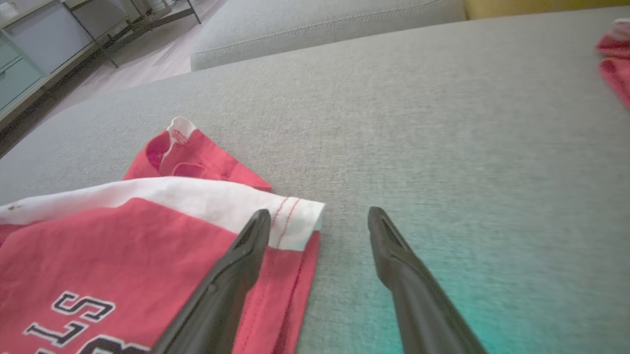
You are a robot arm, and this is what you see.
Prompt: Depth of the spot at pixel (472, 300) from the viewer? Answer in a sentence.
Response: The spot at pixel (472, 300) is at a depth of 0.091 m.

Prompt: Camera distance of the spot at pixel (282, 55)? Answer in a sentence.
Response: The distance between the camera and the spot at pixel (282, 55) comes out to 0.294 m.

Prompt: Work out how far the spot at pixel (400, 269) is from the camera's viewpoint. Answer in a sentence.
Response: The estimated depth of the spot at pixel (400, 269) from the camera is 0.075 m.

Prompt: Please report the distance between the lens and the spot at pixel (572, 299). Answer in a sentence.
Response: Relative to the camera, the spot at pixel (572, 299) sits at a depth of 0.083 m.

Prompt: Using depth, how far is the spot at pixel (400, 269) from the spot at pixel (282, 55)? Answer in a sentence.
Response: The distance from the spot at pixel (400, 269) to the spot at pixel (282, 55) is 0.285 m.

